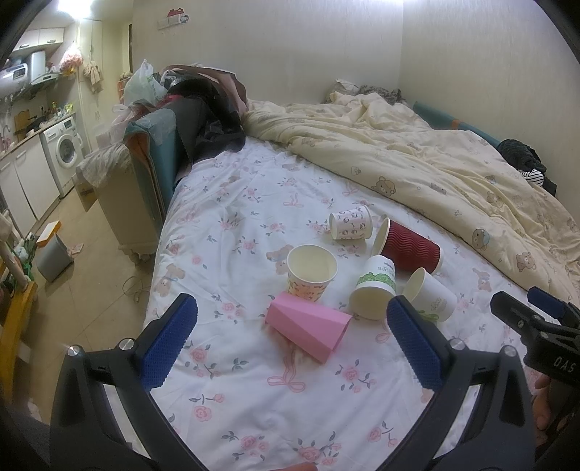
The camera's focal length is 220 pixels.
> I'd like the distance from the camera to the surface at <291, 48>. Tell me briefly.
I'd say 113.7 centimetres.
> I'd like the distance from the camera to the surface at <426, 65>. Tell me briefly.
I'd say 103.4 centimetres.
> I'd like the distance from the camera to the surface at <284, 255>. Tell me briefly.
I'd say 38.7 centimetres.
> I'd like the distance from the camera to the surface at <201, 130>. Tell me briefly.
I'd say 82.6 centimetres.
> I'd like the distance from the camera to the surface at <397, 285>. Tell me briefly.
I'd say 34.2 centimetres.
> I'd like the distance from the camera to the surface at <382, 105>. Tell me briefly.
I'd say 100.8 centimetres.
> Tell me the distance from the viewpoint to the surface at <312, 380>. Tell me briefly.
Roughly 22.7 centimetres.
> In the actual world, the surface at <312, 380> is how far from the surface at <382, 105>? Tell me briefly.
My estimate is 126.5 centimetres.
